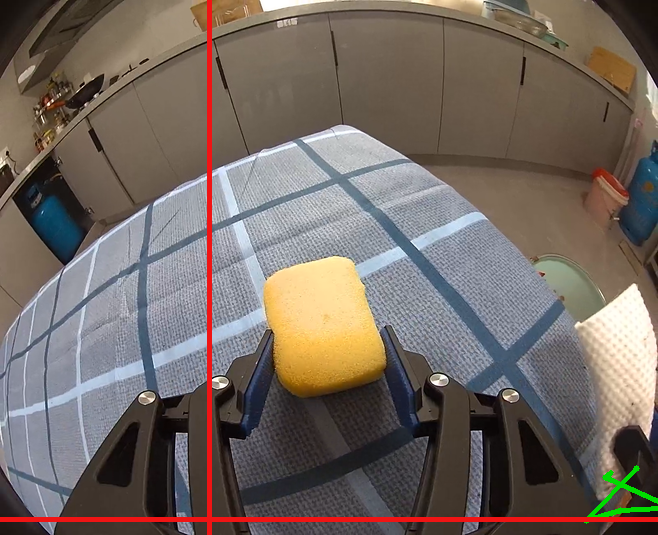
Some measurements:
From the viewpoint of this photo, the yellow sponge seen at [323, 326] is 0.112 m away.
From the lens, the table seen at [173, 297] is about 0.173 m away.
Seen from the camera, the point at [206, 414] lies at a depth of 0.060 m.
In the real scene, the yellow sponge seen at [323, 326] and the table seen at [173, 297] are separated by 0.133 m, point to point.
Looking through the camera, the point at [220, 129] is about 0.891 m away.
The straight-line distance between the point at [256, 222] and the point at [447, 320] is 0.168 m.
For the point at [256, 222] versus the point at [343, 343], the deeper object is the point at [256, 222].
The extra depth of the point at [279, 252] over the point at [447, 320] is 0.048 m.
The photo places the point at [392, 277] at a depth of 0.162 m.
